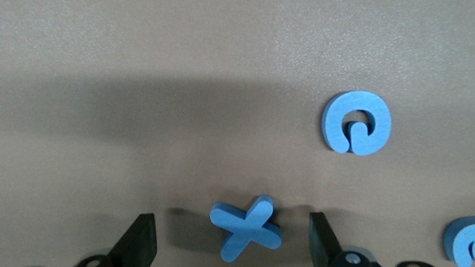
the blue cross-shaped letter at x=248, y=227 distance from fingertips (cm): 1.9
